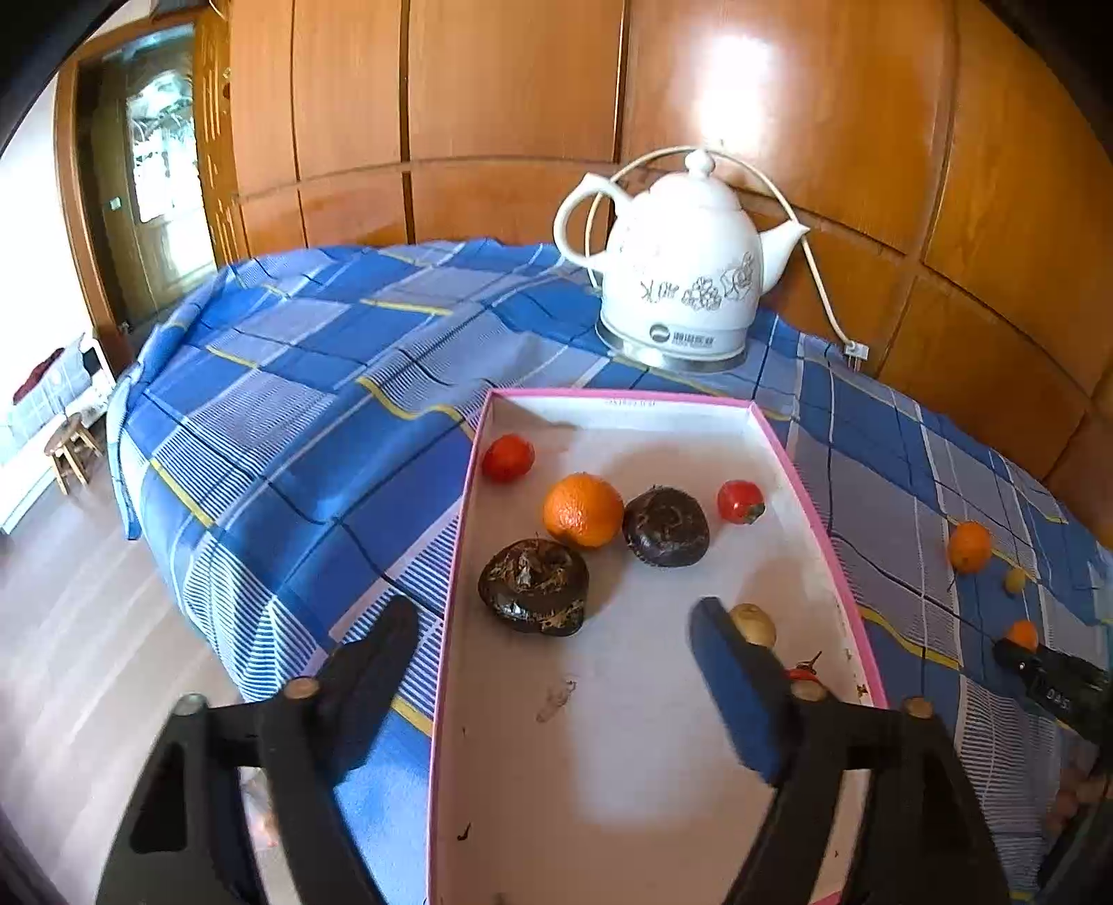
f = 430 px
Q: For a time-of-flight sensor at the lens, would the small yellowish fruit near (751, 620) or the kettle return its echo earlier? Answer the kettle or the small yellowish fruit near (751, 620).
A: the small yellowish fruit
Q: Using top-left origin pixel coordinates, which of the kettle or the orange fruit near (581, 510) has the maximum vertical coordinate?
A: the orange fruit
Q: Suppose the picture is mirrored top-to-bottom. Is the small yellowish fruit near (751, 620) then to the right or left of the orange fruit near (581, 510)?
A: right
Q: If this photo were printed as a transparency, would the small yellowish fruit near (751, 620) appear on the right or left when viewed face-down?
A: left
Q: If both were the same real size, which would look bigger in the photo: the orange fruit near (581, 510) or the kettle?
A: the orange fruit
